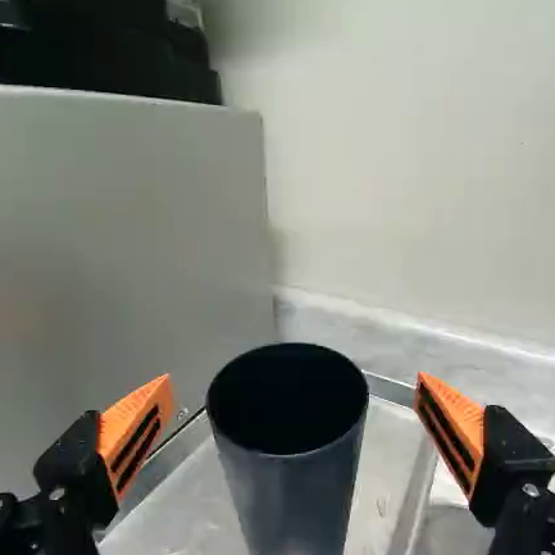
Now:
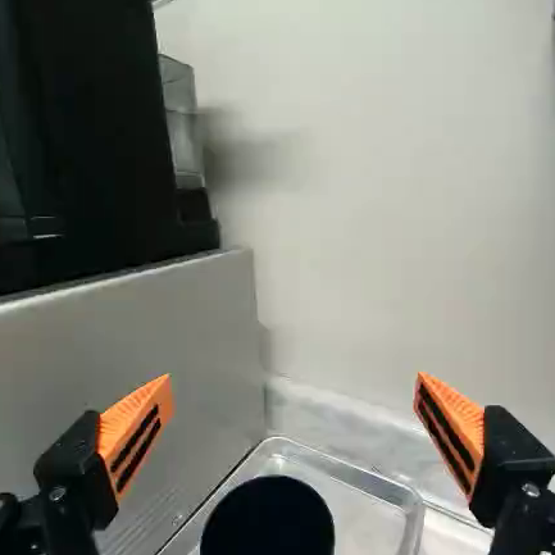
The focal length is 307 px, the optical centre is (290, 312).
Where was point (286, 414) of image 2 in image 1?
[297, 322]
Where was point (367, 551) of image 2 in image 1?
[384, 448]
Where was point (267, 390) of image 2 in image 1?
[276, 300]
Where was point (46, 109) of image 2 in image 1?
out of view
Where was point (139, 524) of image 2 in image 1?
hidden
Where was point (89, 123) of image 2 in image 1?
out of view
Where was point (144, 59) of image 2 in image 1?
out of view
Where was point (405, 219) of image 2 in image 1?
[450, 69]
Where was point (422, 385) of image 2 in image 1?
on the gripper
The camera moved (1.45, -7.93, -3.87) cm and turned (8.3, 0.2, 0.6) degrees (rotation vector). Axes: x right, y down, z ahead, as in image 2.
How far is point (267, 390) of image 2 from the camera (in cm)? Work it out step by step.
In image 1: (276, 300)
Lens distortion: small
Without the rotation = (276, 300) rotated by (-8.3, -0.2, -0.6) degrees = (275, 345)
Disparity in y = 345 - 390 = -45 px
Pixels from centre = 345 - 312 = 33 px
Depth = (focal length × move down - pixels from centre × move ahead) / disparity = (307 × (-7.93) - 33 × (-3.87)) / (-45) = (-2434.51 - (-127.71)) / (-45) = -2306.8 / (-45) = 51.3 cm
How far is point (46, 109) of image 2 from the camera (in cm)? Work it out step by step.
In image 1: out of view, so can't triangulate
Estimated depth ≈ 21.2 cm
